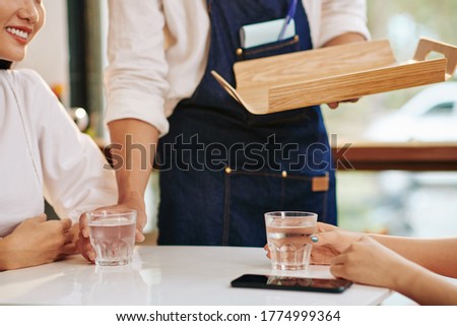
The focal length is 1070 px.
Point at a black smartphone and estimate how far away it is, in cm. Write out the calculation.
Position in the image: (291, 283)
Opposite edges: (233, 280), (349, 285)
Span in the image = √((349 − 233)² + (285 − 280)²) = 116 px
True span ≈ 16.0 cm
Depth = focal length × true span / span in the image = 1070 × 16.0 / 116 = 147.6 cm
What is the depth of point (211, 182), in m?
2.055
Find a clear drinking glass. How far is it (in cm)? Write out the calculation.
Position in the image: (289, 239)
Opposite edges: (288, 269), (290, 211)
Span in the image = √((290 − 288)² + (269 − 211)²) = 58 px
True span ≈ 8.6 cm
Depth = focal length × true span / span in the image = 1070 × 8.6 / 58 = 158.7 cm
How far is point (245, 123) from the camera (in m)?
2.052
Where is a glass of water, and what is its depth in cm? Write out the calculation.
Position in the image: (112, 236)
Opposite edges: (111, 209), (115, 265)
Span in the image = √((115 − 111)² + (265 − 209)²) = 56 px
True span ≈ 8.6 cm
Depth = focal length × true span / span in the image = 1070 × 8.6 / 56 = 164.3 cm
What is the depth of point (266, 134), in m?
2.063
